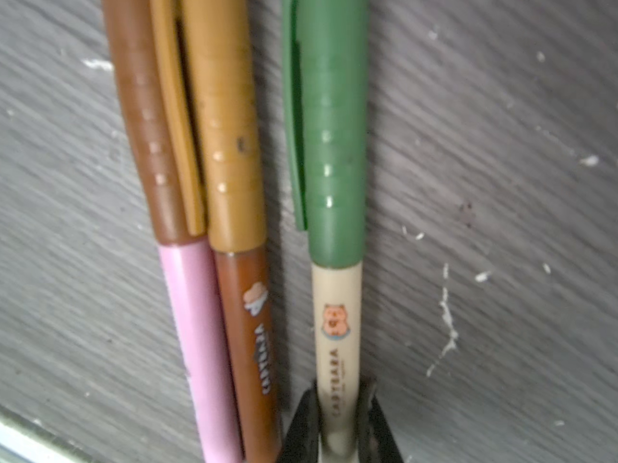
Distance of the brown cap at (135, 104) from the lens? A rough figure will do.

Around 0.07 m

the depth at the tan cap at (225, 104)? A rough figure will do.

Around 0.07 m

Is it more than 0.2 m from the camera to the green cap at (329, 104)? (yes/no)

No

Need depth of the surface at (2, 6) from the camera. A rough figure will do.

Around 0.08 m

